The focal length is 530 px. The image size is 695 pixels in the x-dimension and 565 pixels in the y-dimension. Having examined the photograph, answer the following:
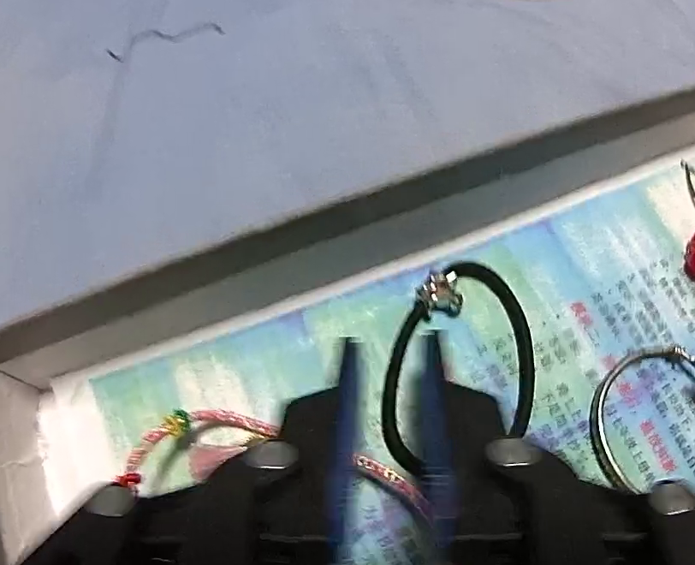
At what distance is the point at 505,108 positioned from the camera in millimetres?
190

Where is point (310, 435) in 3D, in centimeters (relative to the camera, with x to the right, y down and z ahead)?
(-0.7, 2.8, 9.4)

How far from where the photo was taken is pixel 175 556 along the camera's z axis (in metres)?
0.07

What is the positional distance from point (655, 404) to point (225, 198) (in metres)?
0.15

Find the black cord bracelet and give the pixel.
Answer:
(453,367)

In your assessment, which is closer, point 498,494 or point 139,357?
point 498,494

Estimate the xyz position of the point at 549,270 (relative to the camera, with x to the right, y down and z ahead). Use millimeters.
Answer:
(62, -3, 153)

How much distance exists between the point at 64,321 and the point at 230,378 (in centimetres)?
4.6

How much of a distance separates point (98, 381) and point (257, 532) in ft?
0.28

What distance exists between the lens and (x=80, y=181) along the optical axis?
0.563ft

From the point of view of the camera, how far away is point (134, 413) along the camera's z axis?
130 millimetres

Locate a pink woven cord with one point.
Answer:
(394,514)

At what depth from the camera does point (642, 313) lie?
145 millimetres

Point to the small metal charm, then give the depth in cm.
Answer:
(437, 293), 14.9 cm

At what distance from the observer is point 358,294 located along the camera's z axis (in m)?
0.15

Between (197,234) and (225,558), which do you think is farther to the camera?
(197,234)

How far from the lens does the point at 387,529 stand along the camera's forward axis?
0.12 meters

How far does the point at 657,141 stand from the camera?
161mm

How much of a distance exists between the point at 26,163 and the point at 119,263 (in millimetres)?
69

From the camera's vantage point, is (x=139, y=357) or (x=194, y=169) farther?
(x=194, y=169)
